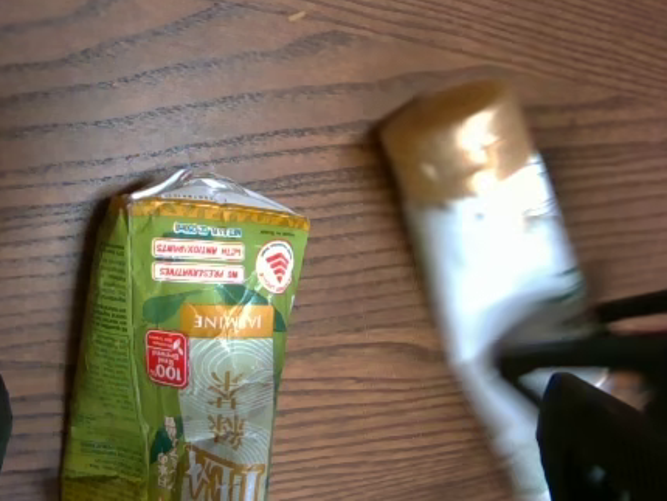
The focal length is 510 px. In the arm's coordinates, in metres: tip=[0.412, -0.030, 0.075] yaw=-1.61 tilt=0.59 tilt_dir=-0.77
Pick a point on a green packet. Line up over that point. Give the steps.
Green packet: pixel (199, 252)
Going straight down, the gripper lands at: (201, 349)
Offset right in the picture ≈ -0.001 m
Offset up in the picture ≈ 0.025 m
Picture right, in the arm's axes = (cos(yaw), sin(yaw)) = (cos(-1.61), sin(-1.61)) = (-0.039, -0.999)
Picture up, in the arm's axes = (-sin(yaw), cos(yaw)) = (0.999, -0.039)
Move = offset right * picture right + offset up * picture up = -0.001 * (-0.039, -0.999) + 0.025 * (0.999, -0.039) = (0.025, 0.000) m
Target = tip + move = (0.412, -0.030) + (0.025, 0.000) = (0.437, -0.030) m
Length of the move = sqrt(0.025^2 + 0.000^2) = 0.025 m
Lined up before the move (within 0.02 m)? 0.025 >= 0.02, so no
